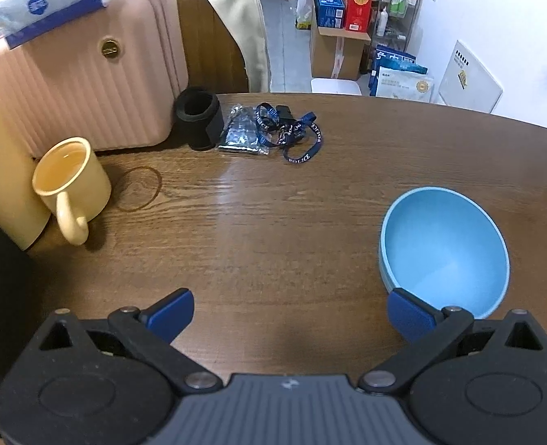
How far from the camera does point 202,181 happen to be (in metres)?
0.397

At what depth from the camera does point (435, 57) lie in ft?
4.393

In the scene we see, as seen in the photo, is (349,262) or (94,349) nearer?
(94,349)

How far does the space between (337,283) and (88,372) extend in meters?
0.291

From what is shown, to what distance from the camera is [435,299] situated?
303 mm

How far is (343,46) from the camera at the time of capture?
1596 millimetres

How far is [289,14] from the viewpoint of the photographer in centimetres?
252.4

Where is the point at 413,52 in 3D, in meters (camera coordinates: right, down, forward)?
(0.882, -1.090, 1.578)

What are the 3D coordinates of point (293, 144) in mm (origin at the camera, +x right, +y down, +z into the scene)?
(28, -113, 430)

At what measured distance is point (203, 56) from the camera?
0.554 metres

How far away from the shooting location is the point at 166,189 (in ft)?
1.281

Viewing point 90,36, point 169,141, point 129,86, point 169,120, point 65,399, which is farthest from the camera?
point 169,141

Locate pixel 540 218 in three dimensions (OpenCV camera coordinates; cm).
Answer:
(44.1, -0.4, 36.2)

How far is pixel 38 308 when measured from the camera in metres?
0.297

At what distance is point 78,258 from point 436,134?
1.891 ft

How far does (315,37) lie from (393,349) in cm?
185.8

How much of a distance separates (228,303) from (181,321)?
194 mm

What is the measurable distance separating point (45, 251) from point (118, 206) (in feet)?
0.432

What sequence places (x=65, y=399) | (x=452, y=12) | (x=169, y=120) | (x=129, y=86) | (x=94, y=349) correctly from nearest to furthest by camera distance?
(x=65, y=399) < (x=94, y=349) < (x=129, y=86) < (x=169, y=120) < (x=452, y=12)

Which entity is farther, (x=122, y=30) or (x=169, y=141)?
(x=169, y=141)

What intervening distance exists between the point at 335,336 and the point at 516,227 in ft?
1.072

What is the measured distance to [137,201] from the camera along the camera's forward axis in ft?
1.247

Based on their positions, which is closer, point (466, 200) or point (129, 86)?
point (466, 200)
